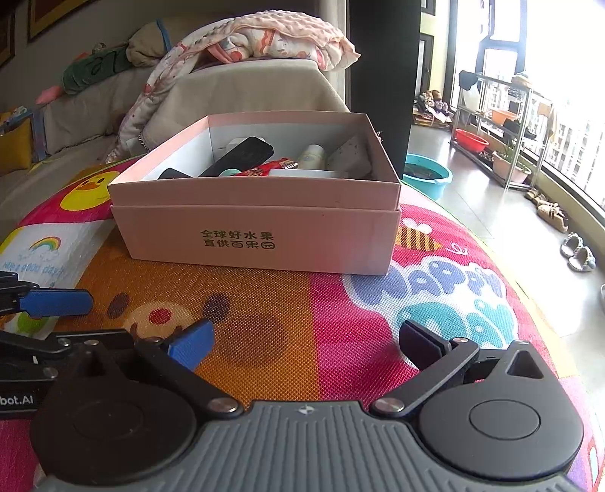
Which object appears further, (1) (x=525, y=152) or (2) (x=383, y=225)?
(1) (x=525, y=152)

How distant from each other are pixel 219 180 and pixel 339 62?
1.830ft

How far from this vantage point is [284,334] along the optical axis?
0.154 m

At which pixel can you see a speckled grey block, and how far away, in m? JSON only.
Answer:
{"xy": [350, 153], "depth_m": 0.265}

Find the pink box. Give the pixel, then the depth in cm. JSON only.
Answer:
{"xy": [261, 223], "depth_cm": 16.7}

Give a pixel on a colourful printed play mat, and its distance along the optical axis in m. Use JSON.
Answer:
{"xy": [339, 322], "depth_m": 0.161}

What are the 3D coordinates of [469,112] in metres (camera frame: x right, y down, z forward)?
(1.445, -1.261, 1.957)

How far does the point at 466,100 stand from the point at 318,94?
2.387 metres

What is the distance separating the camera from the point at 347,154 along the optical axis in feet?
0.870

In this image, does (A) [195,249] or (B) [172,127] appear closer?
(A) [195,249]

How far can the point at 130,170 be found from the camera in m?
0.182

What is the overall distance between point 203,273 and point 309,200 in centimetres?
9.3

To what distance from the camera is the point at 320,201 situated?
0.157 meters

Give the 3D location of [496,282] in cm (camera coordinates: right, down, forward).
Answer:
(16.1, 2.3, 19.8)

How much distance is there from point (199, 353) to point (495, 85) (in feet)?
8.663

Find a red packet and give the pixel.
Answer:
(265, 169)

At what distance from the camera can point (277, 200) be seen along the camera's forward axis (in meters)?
0.159

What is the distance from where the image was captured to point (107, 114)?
0.880 m

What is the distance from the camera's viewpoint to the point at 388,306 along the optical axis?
0.551 ft

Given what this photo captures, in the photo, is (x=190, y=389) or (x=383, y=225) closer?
(x=190, y=389)

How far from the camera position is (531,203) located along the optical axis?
146.9cm

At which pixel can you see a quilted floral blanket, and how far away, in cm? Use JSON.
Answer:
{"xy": [265, 42], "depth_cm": 38.7}

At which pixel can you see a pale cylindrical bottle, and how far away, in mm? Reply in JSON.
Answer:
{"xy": [312, 155], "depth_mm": 285}
